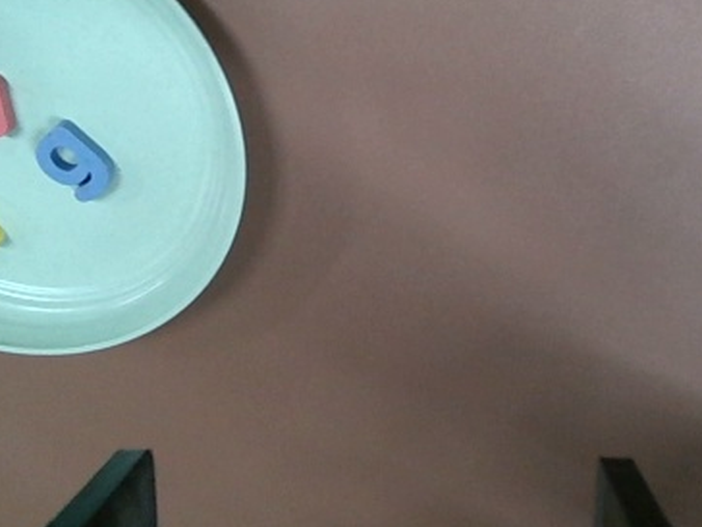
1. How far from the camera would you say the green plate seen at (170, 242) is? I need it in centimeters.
35.2 centimeters from the camera.
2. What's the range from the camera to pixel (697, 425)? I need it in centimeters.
Maybe 40.4 centimeters.
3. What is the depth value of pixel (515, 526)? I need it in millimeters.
Around 444 millimeters.
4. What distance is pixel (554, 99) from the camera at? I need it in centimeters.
Roughly 32.0 centimeters from the viewpoint.
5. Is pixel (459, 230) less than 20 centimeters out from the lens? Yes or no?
No
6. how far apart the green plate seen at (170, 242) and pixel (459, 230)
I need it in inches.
Close to 5.3 inches.
